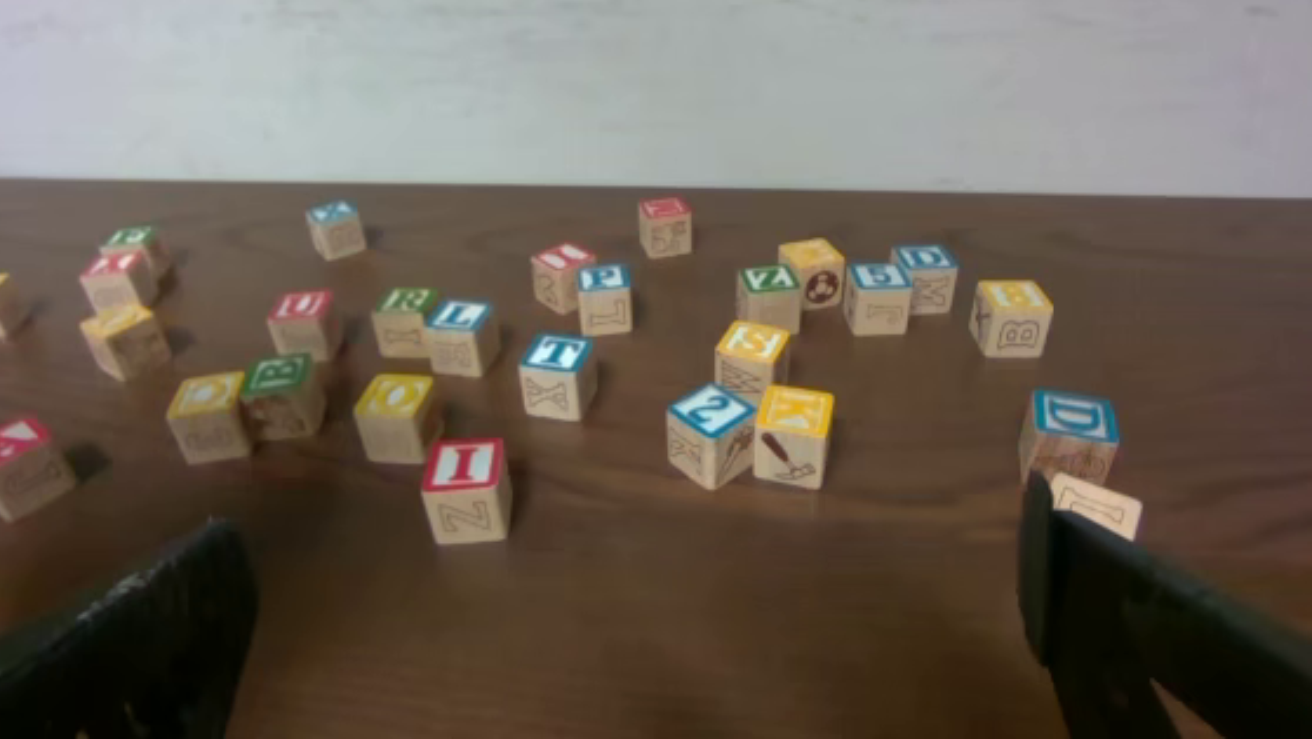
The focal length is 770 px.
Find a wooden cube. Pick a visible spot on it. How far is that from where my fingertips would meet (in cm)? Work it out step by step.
Where the fingertips would meet: at (630, 593), depth ≈ 9.5 cm
Wooden cube: at (464, 490), depth ≈ 29.9 cm
Forward = object depth - fingertip depth = 29.9 - 9.5 = 20.4 cm
Right of the fingertips ≈ -6.6 cm
Down from the fingertips ≈ 3.5 cm
Straight-line distance = √(forward² + right² + down²) = √(20.4² + (-6.6)² + 3.5²) = 21.7 cm
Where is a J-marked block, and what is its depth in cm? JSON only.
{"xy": [1070, 434], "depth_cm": 31.7}
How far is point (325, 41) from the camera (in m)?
0.606
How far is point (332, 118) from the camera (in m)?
0.640
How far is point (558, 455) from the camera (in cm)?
35.7
